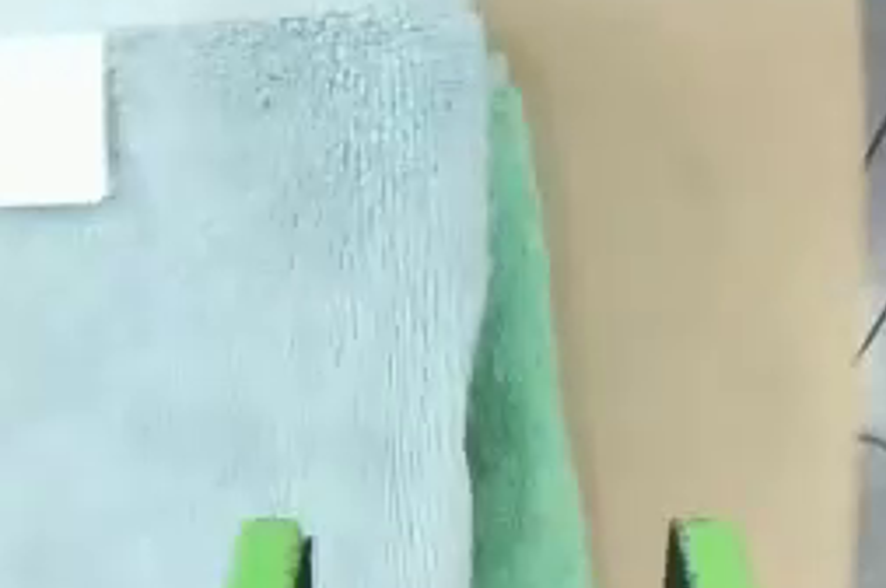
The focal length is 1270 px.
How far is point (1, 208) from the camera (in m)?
0.249
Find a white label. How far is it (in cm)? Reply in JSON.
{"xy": [36, 124], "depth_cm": 24.5}
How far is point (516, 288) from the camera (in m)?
0.251
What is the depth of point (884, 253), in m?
1.216
